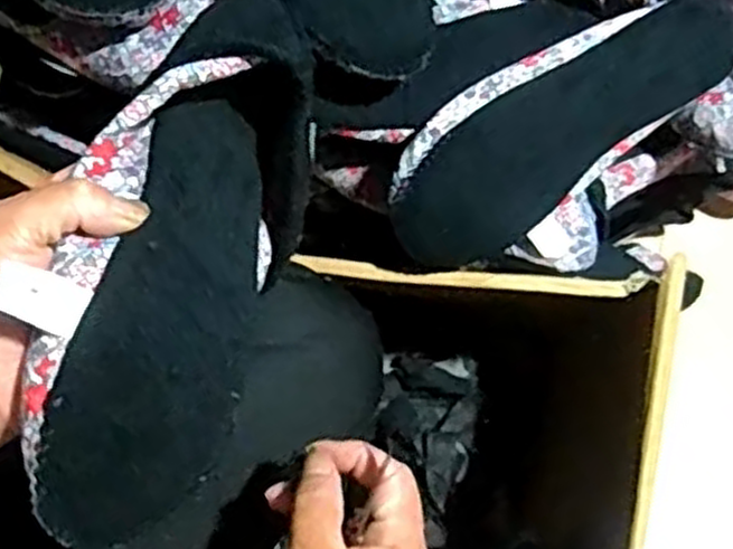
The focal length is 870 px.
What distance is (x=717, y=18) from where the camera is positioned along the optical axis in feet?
1.89

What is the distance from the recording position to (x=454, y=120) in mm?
556

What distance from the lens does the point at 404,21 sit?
0.53 metres

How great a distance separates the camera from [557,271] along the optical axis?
61.2 centimetres

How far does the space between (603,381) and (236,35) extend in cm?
52.2

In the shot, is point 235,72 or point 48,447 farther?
point 235,72

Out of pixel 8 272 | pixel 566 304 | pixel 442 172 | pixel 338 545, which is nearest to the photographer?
pixel 8 272

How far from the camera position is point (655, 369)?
0.57 meters

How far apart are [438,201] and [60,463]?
1.017 feet

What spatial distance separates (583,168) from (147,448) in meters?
0.37

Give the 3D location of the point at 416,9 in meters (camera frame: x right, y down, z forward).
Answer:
(0.031, -0.163, 0.534)

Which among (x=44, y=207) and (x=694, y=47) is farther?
(x=694, y=47)

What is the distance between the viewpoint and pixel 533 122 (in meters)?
0.57

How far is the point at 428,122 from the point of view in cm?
55.5

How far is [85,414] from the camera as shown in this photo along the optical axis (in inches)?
12.67

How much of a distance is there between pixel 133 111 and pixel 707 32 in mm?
398

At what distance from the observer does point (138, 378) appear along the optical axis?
337mm

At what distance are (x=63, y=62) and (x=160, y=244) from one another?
0.807 ft

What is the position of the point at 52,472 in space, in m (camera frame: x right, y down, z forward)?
(-0.117, 0.074, 0.319)

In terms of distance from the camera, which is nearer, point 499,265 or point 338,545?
point 338,545

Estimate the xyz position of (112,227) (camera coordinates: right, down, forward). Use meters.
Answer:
(-0.103, -0.019, 0.347)

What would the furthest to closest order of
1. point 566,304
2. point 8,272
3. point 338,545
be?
point 566,304 > point 338,545 > point 8,272

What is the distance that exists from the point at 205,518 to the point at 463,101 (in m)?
0.30
